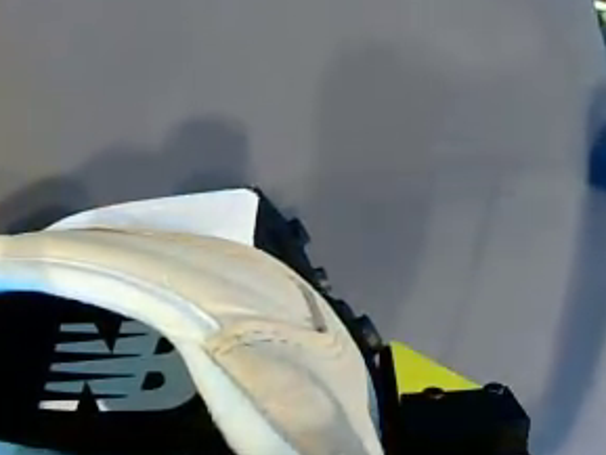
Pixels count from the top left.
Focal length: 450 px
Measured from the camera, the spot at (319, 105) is 40 cm away.
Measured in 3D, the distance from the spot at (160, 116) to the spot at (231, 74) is 7 cm.
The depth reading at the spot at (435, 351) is 43 cm.
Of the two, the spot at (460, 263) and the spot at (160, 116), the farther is the spot at (460, 263).
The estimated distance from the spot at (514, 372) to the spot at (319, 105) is 37 cm.
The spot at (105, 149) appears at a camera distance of 36 cm.
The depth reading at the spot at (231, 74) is 38 cm.
